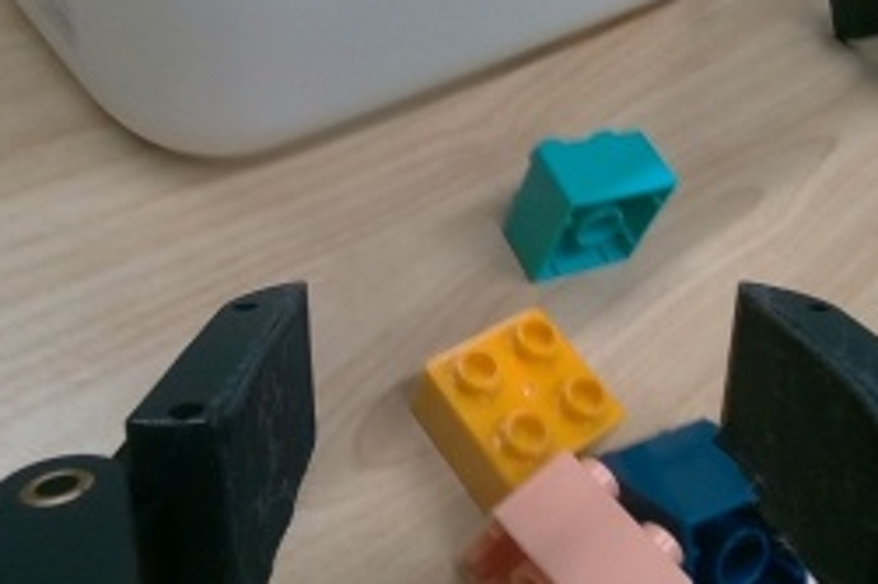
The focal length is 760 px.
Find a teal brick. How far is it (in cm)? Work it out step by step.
Position in the image: (589, 201)
Edges: (505, 219), (676, 181)
Apparent span = √((676 − 505)² + (219 − 181)²) = 175 px
True span ≈ 4.4 cm
Depth = focal length × true span ÷ apparent span = 760 × 4.4 ÷ 175 = 19.1 cm
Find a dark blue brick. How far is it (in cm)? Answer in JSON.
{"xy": [711, 554], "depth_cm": 14.2}
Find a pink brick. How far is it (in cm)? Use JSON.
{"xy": [578, 564], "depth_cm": 12.5}
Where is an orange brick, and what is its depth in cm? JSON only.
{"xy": [512, 400], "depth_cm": 15.5}
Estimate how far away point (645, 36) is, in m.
0.275
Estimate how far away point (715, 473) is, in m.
0.151
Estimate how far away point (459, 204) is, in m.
0.208
